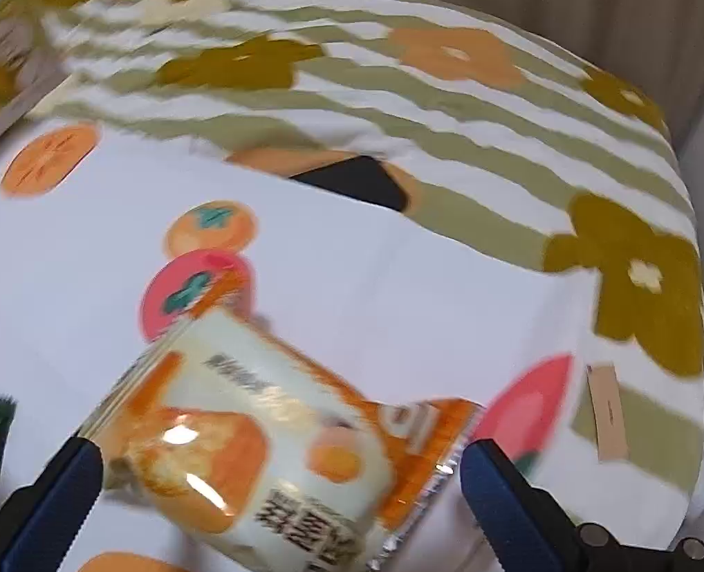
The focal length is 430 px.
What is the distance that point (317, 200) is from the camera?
244mm

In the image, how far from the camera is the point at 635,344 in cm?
40.7

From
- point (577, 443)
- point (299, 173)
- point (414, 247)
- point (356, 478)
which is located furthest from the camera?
point (299, 173)

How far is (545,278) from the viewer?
0.22m

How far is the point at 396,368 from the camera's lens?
0.620ft

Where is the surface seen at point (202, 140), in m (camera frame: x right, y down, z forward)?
(-0.202, -0.209, 0.547)

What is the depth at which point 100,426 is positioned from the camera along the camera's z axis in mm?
116

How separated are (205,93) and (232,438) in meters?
0.67

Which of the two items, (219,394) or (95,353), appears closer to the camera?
(219,394)

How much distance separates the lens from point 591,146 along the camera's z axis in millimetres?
629

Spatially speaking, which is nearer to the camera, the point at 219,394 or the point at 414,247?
the point at 219,394

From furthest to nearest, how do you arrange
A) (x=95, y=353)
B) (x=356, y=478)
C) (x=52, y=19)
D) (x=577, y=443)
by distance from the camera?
(x=52, y=19) → (x=577, y=443) → (x=95, y=353) → (x=356, y=478)

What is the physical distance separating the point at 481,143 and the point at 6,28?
0.61 metres

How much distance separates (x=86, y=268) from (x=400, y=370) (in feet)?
0.59

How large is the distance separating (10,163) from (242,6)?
88.2 cm

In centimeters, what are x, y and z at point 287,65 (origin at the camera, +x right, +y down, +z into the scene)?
(-10.2, -40.3, 69.2)

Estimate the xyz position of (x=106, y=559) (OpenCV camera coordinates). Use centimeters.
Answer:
(-9.9, 11.4, 12.8)

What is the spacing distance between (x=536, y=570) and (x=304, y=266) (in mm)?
176

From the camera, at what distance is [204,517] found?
0.10 meters

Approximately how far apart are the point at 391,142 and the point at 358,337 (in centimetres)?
45.6

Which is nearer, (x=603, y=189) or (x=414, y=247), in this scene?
(x=414, y=247)

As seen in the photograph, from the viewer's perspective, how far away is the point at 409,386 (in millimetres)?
184

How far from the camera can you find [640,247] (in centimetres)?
49.8
